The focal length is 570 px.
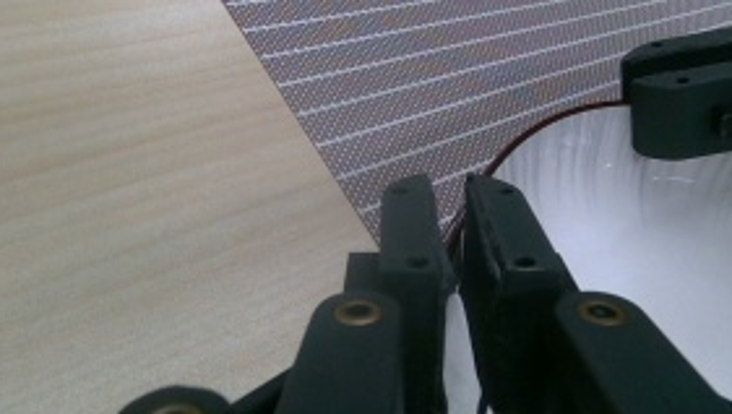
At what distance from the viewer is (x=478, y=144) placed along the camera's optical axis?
0.198 metres

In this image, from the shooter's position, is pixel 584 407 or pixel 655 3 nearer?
pixel 584 407

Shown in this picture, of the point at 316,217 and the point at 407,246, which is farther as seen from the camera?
the point at 316,217

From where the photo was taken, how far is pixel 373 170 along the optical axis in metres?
0.178

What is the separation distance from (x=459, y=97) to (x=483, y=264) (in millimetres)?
134

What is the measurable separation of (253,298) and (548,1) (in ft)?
0.669

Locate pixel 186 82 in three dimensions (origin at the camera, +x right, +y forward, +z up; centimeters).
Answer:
(-5.5, 17.4, 3.8)

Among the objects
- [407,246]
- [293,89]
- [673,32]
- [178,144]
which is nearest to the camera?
[407,246]

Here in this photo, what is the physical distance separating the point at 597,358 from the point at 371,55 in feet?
0.531

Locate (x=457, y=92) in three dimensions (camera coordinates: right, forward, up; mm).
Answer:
(34, 209, 43)

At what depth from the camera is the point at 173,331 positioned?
0.136 m

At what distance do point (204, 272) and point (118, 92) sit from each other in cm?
6.2

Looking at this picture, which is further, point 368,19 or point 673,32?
point 673,32

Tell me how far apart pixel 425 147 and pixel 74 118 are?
0.105 metres

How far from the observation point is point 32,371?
12.3cm

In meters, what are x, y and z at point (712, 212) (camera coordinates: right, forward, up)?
(0.113, 0.178, -0.002)

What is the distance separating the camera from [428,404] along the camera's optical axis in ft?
0.258

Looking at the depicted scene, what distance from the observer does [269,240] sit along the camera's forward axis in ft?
0.509

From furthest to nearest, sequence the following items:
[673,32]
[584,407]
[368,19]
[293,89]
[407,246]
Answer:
[673,32], [368,19], [293,89], [407,246], [584,407]

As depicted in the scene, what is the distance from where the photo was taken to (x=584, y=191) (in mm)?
172

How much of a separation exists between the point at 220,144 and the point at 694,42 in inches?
5.33

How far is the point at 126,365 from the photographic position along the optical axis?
0.423 feet

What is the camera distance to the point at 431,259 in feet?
0.266
